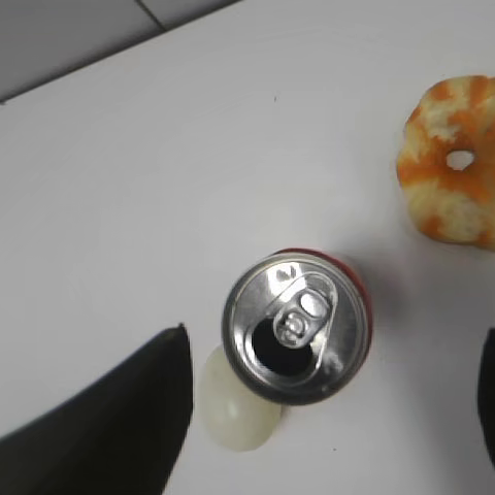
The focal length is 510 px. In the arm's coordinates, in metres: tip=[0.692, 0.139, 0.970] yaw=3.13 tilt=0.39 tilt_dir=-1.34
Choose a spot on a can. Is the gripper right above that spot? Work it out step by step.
Can: at (297, 314)
Spot straight below the gripper: (345, 319)
Error right in the image ≈ -0.017 m
Error up in the image ≈ 0.002 m
Image right, in the arm's axes = (cos(yaw), sin(yaw)) = (cos(3.13), sin(3.13)) = (-1.000, 0.012)
Image up, in the arm's axes = (-sin(yaw), cos(yaw)) = (-0.012, -1.000)
Move = error right × image right + error up × image up = -0.017 × (-1.000, 0.012) + 0.002 × (-0.012, -1.000) = (0.017, -0.002) m
New position = tip + move = (0.692, 0.139) + (0.017, -0.002) = (0.709, 0.137) m
Distance to move = √(0.017² + (-0.002)²) = 0.017 m
Lined up (within 0.02 m)? 0.017 < 0.02, so yes
